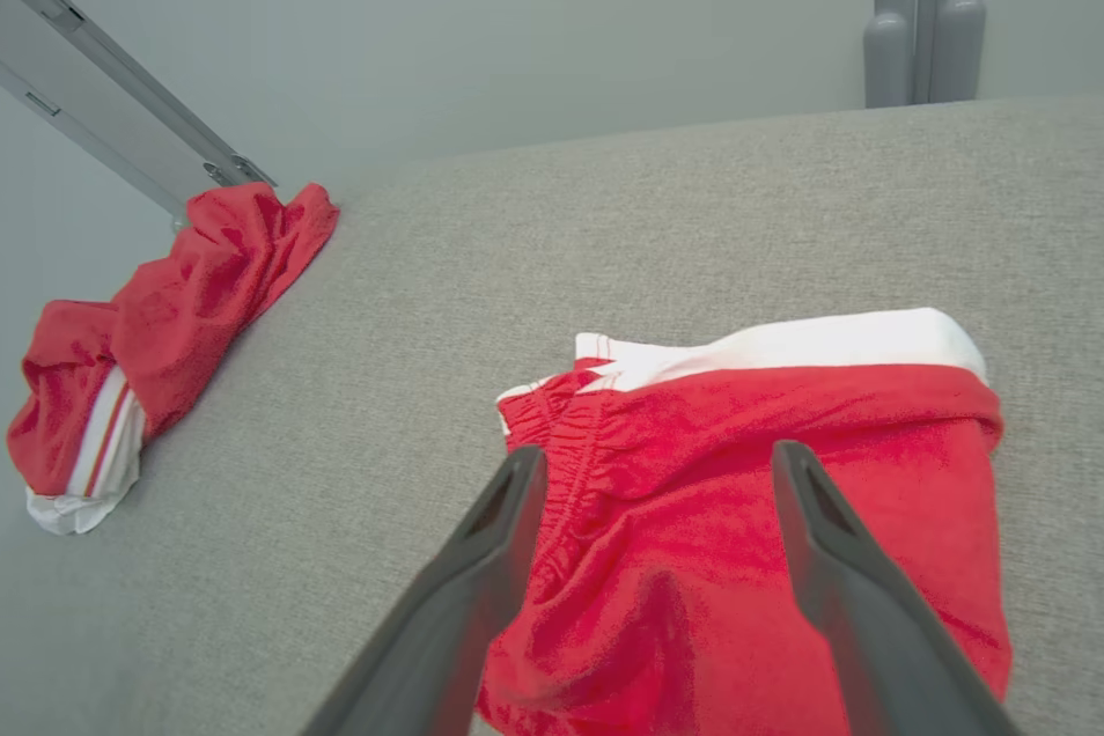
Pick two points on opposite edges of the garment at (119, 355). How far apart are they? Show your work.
Physical size ≈ 24.8 cm
Opposite edges: (23, 477), (257, 183)
Apparent size = √((257 − 23)² + (477 − 183)²) = 376 px
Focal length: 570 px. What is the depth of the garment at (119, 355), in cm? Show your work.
Depth = focal length × physical size / apparent size = 570 × 24.8 / 376 = 37.6 cm
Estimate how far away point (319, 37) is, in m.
0.651
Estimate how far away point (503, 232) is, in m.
0.342
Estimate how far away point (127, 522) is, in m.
0.348
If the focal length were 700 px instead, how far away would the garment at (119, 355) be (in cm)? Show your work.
Depth = focal length × physical size / apparent size = 700 × 24.8 / 376 = 46.2 cm
